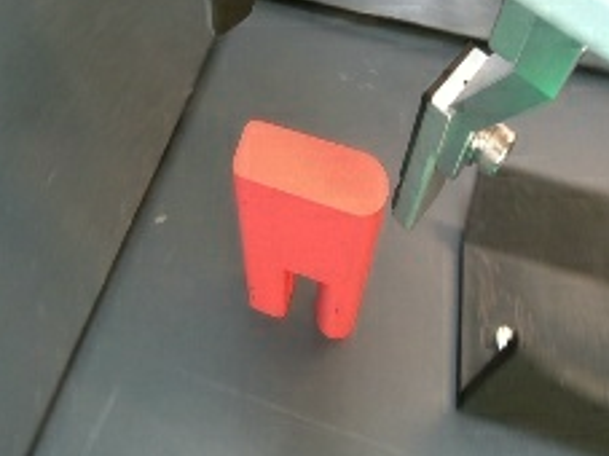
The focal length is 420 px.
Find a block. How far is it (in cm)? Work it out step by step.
Location: (307, 223)
Endpoints: (237, 213), (375, 250)
Apparent span = √((375 - 237)² + (250 - 213)²) = 143 px
Actual span ≈ 6.1 cm
Distance = focal length · actual span / apparent span = 420 · 6.1 / 143 = 17.9 cm
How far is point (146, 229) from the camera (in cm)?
27.4
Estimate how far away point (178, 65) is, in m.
0.313
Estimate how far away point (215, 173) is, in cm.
29.4
